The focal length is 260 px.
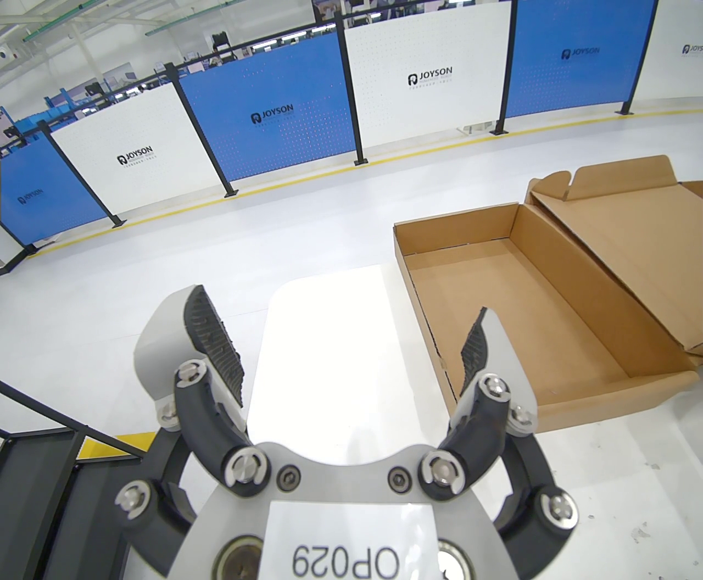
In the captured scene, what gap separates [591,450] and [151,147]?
3040 millimetres

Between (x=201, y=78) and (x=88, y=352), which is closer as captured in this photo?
(x=88, y=352)

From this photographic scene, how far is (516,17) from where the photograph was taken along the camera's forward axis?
1.78 metres

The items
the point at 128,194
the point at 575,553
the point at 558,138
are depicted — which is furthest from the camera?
the point at 128,194

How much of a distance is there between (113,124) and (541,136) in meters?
3.67

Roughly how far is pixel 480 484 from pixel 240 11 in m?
3.90

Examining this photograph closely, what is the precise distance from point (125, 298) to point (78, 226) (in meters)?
1.65

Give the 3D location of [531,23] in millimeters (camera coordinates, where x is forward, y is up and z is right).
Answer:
(1806, 2107, 1505)

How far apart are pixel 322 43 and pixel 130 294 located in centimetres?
229.2

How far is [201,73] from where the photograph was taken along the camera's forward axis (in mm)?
1886

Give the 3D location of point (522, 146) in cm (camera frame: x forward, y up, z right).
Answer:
(214.9, 126.3, 157.0)

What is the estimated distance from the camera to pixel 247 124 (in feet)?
7.11

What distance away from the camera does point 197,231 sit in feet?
7.12

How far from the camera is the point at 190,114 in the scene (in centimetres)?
206.0

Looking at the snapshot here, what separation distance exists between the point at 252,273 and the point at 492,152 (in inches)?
86.10

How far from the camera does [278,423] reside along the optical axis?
30.1 cm

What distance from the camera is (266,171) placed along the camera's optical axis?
2.45 m

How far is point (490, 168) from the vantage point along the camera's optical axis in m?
1.99

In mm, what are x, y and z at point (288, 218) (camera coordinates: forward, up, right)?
(2027, 583, -388)

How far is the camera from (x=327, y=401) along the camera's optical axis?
0.31 m

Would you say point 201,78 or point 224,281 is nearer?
point 224,281

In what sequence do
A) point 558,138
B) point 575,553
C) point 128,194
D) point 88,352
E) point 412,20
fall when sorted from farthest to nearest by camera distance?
1. point 128,194
2. point 558,138
3. point 412,20
4. point 88,352
5. point 575,553
